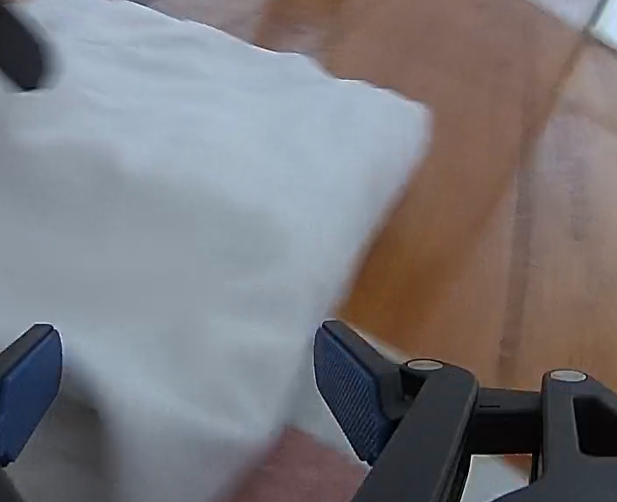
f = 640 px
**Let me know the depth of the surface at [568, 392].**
90mm

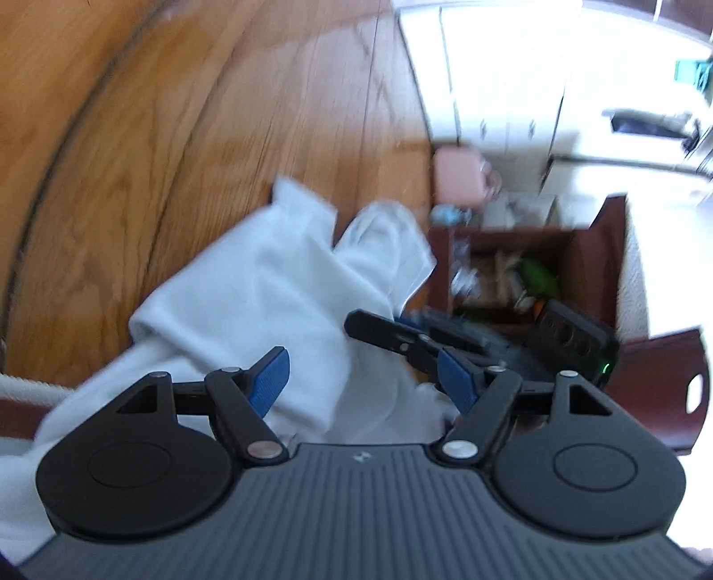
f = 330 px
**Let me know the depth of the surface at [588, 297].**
1047mm

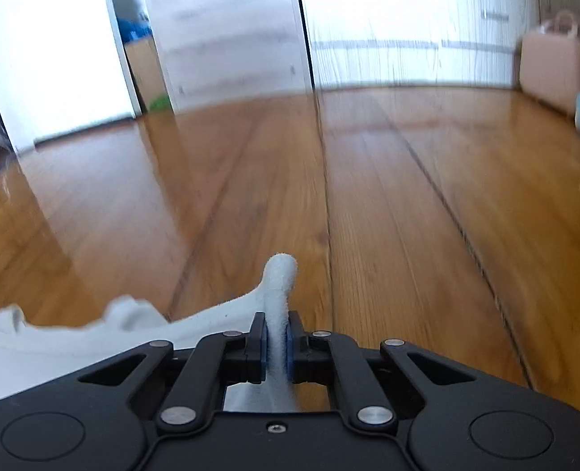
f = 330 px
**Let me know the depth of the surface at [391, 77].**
858mm

